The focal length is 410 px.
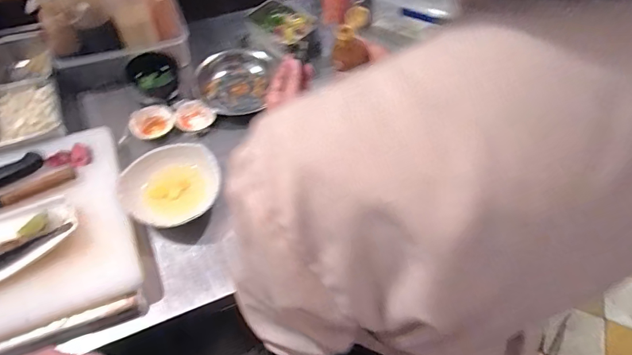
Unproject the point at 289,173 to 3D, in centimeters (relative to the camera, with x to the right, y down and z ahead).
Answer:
(-1.3, -0.2, 20.2)

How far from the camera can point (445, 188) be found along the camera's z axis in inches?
7.17

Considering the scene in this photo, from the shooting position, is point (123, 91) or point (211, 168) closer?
point (211, 168)

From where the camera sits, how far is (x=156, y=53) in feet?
2.498

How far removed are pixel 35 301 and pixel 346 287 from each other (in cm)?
50.5

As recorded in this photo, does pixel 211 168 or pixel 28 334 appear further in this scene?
pixel 211 168

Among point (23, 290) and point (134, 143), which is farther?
point (134, 143)

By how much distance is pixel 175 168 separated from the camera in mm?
654

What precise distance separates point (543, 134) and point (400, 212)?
0.226 ft

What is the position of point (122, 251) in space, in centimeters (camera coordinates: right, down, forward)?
(-28.0, 10.7, 57.9)

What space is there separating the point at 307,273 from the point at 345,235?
0.033m

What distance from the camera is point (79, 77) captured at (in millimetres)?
737

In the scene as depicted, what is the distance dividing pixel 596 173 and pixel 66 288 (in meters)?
0.601

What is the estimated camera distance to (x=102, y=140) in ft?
2.166

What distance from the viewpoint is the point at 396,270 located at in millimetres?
204

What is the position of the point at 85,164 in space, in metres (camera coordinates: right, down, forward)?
(-0.366, -0.021, 0.631)

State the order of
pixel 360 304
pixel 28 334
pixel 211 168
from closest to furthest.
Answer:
1. pixel 360 304
2. pixel 28 334
3. pixel 211 168

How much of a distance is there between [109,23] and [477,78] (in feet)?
2.314

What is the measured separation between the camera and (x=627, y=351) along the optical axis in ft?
4.549

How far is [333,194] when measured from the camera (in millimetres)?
191

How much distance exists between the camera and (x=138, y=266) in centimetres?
57.9

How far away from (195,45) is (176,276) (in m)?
0.526

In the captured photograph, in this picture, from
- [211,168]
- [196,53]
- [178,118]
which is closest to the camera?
[211,168]
